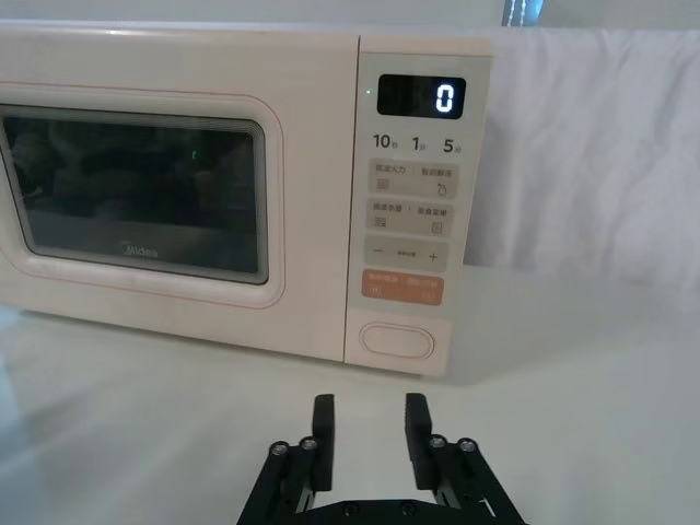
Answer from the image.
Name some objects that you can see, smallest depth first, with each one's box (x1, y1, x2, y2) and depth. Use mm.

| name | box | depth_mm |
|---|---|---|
| pink microwave oven | [0, 21, 491, 375] | 303 |
| white curtain | [465, 28, 700, 291] | 587 |

